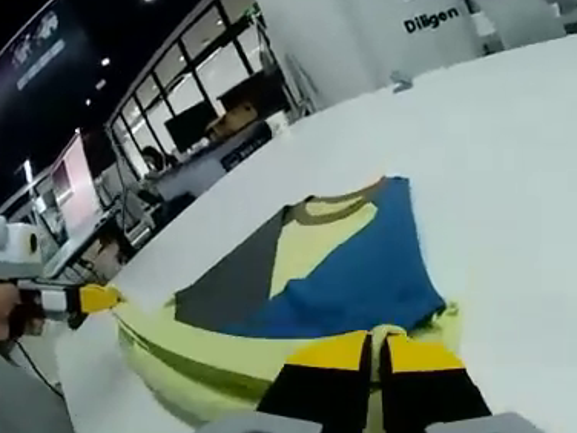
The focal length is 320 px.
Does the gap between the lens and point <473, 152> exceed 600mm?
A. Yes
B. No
B
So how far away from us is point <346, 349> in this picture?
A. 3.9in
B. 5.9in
A
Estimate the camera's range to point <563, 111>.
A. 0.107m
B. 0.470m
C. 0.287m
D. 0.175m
C
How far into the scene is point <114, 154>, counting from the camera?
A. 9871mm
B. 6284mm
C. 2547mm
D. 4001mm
C
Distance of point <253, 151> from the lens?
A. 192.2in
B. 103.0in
B
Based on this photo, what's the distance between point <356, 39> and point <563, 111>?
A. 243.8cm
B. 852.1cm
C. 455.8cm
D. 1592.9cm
A
